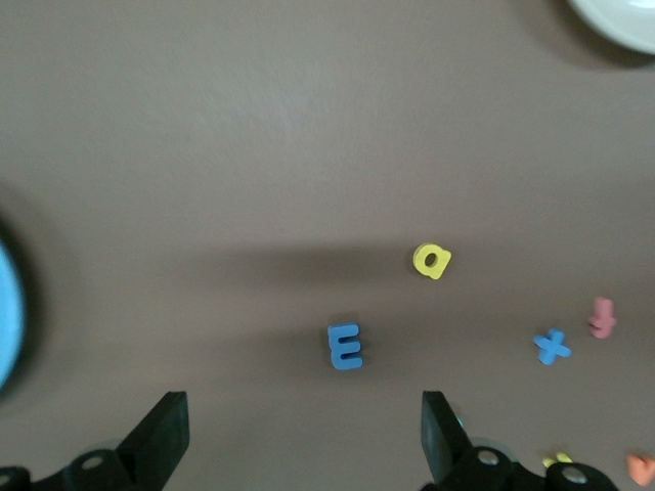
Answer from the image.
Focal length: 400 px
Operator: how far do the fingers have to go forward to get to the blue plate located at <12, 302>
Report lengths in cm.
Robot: 10.7
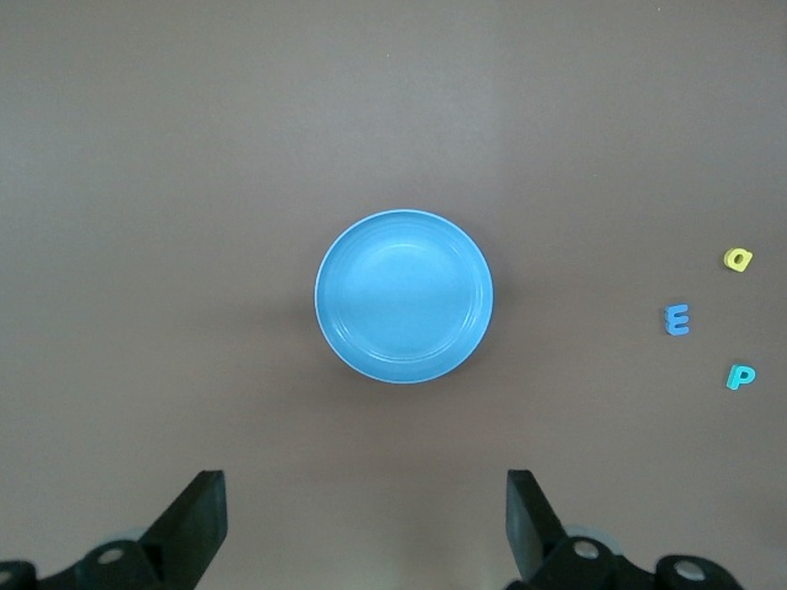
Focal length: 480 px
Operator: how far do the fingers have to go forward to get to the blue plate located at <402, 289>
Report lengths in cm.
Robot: 38.6
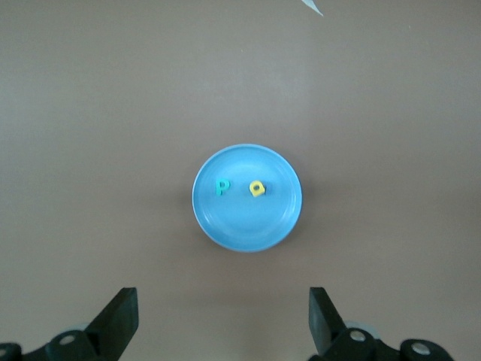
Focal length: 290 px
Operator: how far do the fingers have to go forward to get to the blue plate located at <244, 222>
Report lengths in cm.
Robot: 38.2
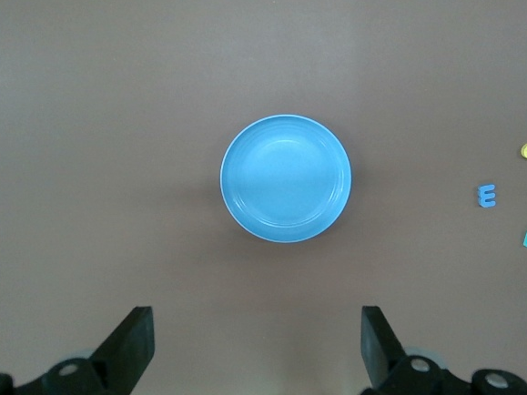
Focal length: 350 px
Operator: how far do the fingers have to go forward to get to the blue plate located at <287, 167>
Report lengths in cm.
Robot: 38.9
